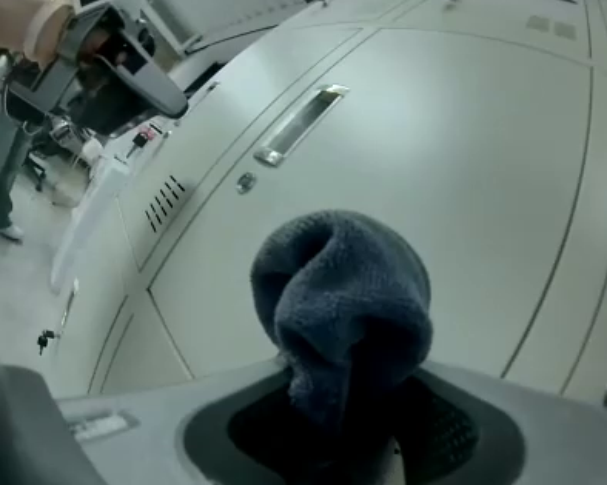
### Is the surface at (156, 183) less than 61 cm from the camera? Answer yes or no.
Yes

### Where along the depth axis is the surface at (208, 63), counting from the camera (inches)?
129.4 in

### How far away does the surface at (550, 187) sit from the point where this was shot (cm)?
8.7 cm

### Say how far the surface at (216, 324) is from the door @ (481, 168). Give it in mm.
207 mm

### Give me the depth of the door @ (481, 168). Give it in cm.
11.3 cm

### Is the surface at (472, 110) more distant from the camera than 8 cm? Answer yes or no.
Yes

